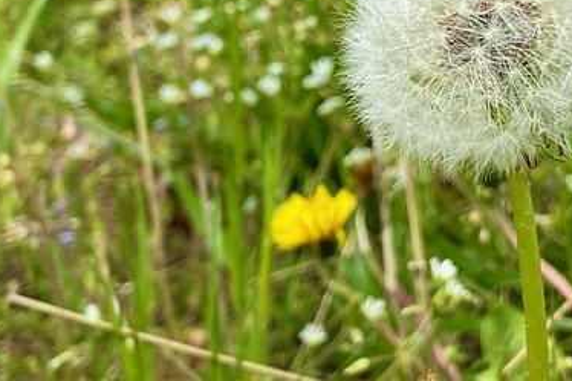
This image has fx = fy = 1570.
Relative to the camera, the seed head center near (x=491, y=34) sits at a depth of 26.5 cm.
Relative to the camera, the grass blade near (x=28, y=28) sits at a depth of 46.3 cm.
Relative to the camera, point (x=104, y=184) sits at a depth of 49.0 cm.
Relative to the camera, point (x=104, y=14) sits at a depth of 60.9 cm.
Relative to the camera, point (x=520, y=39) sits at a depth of 26.5 cm.
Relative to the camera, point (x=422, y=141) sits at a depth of 27.0 cm.
